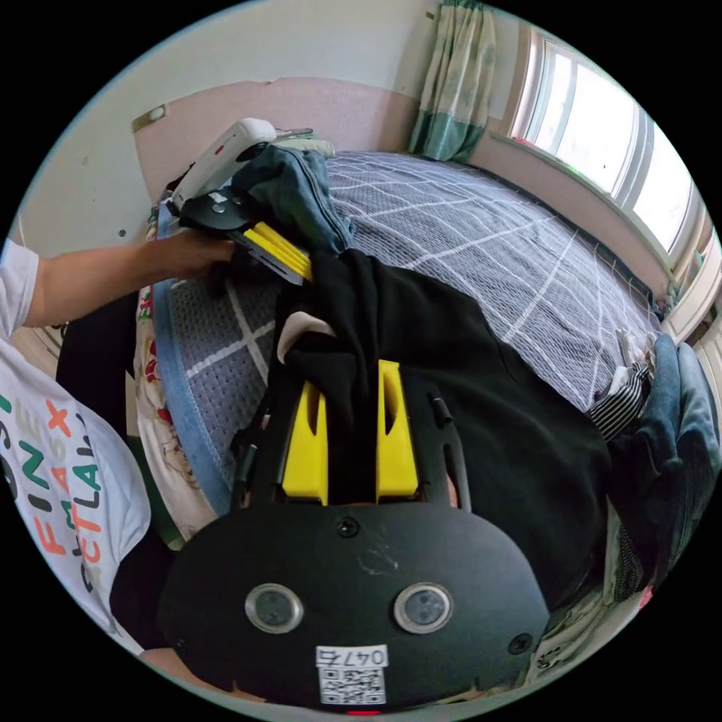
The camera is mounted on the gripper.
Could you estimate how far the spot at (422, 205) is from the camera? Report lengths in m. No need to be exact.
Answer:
Approximately 0.48m
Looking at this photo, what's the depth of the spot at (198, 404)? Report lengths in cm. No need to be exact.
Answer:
Approximately 18cm
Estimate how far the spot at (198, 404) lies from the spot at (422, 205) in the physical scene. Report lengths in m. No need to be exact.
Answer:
Approximately 0.66m
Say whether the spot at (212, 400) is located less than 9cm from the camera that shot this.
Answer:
No
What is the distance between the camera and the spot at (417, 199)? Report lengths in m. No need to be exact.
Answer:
Approximately 0.50m
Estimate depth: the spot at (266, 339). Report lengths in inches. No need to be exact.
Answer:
Approximately 9in
